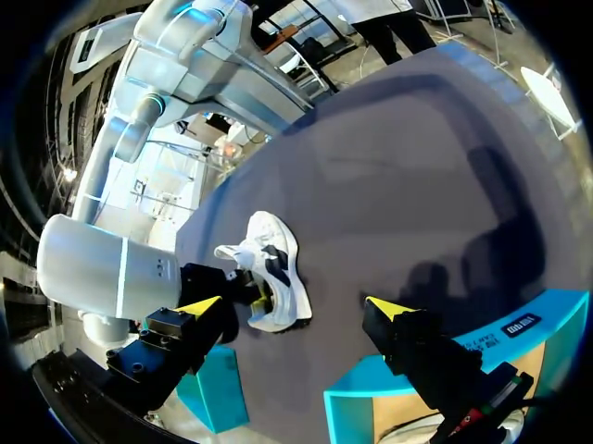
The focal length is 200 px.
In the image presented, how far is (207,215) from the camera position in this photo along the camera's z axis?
0.815 metres

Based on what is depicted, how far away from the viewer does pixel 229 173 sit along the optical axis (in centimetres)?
247.1

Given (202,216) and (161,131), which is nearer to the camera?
(202,216)

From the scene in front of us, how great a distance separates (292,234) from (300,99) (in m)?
0.753

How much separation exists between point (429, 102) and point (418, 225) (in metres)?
0.286

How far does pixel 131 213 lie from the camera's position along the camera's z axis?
4159mm

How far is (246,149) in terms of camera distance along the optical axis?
7.560 feet

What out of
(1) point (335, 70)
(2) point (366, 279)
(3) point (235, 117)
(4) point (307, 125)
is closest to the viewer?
(2) point (366, 279)

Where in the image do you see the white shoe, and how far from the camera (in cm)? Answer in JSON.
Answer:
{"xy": [279, 277], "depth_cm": 37.0}

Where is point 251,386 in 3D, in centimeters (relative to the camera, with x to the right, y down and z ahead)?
(-12.8, 47.0, 42.4)

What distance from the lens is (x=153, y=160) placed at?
9.323 ft

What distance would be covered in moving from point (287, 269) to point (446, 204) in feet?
1.090

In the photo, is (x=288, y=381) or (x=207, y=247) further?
(x=207, y=247)

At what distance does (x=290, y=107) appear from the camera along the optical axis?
0.834 metres

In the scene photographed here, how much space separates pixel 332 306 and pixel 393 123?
40.4 cm

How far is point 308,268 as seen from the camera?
40.8 cm

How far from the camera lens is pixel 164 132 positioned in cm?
266.9

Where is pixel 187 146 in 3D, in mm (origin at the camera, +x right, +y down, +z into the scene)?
(-2044, -1526, 3108)
